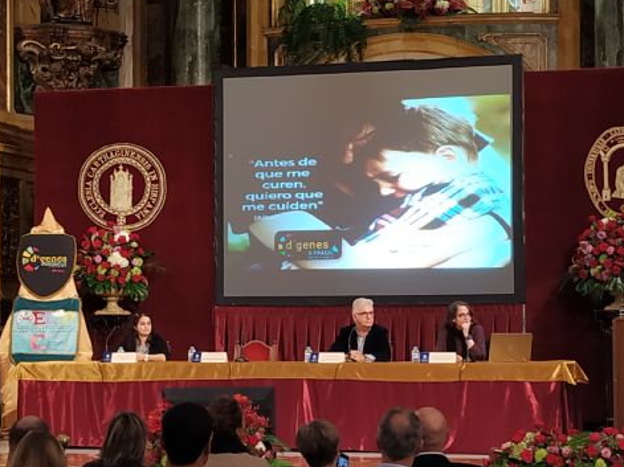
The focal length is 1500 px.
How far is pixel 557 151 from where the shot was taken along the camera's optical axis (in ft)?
42.5

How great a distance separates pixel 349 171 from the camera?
43.5ft

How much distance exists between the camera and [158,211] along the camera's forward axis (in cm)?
1408

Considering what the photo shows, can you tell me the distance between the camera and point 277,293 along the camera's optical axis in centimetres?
1337

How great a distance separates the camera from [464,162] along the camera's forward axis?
1294 centimetres

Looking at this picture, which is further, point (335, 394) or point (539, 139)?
point (539, 139)

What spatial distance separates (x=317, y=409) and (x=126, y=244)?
3444 mm

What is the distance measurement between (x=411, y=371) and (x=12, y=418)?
13.1 feet

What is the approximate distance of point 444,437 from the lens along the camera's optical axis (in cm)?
524

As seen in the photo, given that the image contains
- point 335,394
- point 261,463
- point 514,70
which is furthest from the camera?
point 514,70

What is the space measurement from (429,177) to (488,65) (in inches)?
42.9

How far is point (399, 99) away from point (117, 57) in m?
3.80

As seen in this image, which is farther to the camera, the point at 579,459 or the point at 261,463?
the point at 579,459

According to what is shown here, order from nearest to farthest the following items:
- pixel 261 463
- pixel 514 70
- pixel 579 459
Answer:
pixel 261 463
pixel 579 459
pixel 514 70

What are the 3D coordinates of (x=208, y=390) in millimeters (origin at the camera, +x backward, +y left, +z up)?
(-10512, 723, -1102)

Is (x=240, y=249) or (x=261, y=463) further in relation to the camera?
(x=240, y=249)

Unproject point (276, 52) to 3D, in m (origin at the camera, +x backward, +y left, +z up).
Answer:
(-16.23, 0.38, 1.95)

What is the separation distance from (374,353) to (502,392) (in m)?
1.13

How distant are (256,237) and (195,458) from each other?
31.9 feet

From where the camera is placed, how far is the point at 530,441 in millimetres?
8193

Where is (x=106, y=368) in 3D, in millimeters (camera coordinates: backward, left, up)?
(-11378, 1552, -1022)

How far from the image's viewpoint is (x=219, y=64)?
53.3ft

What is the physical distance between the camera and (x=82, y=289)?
1367cm
